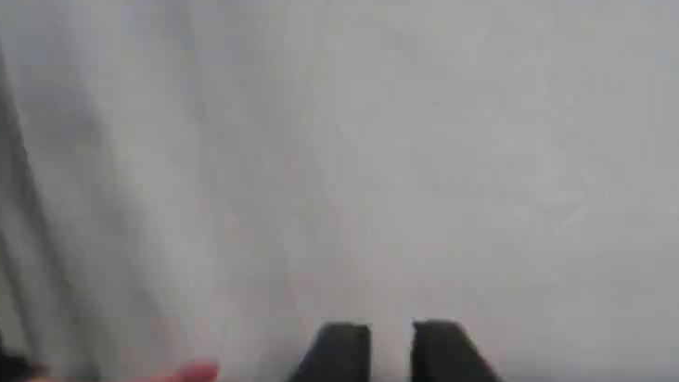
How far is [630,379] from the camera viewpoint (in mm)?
741

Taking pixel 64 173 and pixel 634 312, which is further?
pixel 64 173

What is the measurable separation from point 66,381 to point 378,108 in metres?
0.57

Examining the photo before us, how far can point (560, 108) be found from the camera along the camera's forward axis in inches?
26.64

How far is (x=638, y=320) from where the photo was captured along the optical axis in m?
0.72

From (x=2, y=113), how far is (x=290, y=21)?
37.2 cm

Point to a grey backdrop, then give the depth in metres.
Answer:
(476, 118), 0.708 metres

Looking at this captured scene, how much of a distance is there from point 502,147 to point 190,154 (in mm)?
317

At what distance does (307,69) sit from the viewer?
0.75 m

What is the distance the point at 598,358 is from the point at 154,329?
19.39 inches

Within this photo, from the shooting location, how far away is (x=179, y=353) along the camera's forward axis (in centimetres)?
95.5

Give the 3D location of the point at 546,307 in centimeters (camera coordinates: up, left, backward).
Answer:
(-10.6, -18.9, -74.8)

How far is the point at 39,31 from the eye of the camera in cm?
85.3

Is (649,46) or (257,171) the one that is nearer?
(649,46)

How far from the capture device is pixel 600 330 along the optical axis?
0.73 meters

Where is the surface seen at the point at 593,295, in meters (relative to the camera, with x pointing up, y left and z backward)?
(-0.092, -0.224, -0.726)

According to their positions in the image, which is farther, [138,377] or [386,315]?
[138,377]

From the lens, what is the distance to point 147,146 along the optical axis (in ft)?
2.81
